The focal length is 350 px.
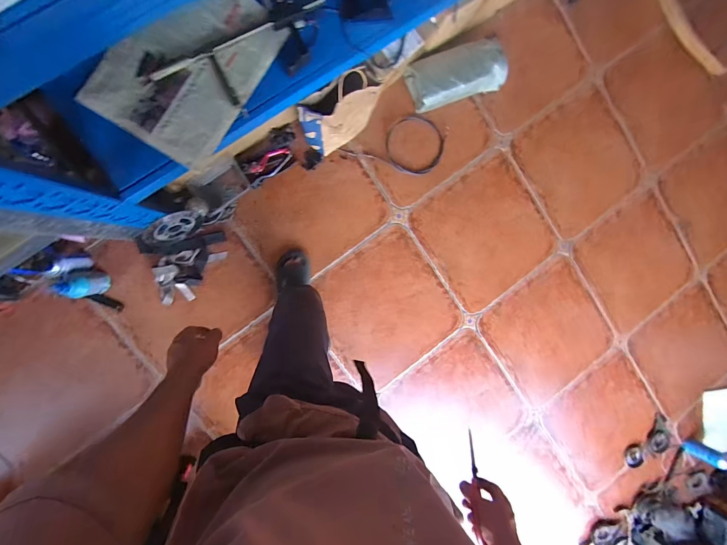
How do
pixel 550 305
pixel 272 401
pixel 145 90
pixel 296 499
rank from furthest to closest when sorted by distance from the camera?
pixel 550 305 > pixel 145 90 > pixel 272 401 > pixel 296 499

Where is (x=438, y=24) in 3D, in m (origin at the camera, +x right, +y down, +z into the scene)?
(0.220, -0.723, 1.011)

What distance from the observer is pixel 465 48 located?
1092 mm

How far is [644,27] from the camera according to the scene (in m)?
1.222

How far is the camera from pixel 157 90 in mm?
744

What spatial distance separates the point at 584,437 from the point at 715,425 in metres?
0.555

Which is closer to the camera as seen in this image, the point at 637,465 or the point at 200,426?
the point at 200,426

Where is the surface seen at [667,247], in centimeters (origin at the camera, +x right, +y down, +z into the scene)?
(121.4, -9.8, 138.6)

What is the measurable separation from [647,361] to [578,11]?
4.495ft

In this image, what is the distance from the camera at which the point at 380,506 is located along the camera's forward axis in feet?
1.076

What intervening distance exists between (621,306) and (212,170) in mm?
1600

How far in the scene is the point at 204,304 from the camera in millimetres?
1158

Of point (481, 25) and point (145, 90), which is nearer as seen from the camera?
point (145, 90)

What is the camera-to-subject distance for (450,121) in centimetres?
125.1

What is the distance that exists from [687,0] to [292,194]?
154.5cm

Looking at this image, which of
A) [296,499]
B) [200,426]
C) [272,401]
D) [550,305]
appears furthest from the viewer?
[550,305]

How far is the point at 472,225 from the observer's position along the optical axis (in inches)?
50.64

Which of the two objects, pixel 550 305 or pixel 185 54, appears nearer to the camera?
pixel 185 54

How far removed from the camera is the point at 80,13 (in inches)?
13.90

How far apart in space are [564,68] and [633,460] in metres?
1.581

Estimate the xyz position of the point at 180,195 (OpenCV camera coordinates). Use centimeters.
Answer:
(-56.5, -23.9, 107.3)

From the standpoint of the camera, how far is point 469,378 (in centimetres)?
133.1

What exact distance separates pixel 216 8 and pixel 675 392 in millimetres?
2051
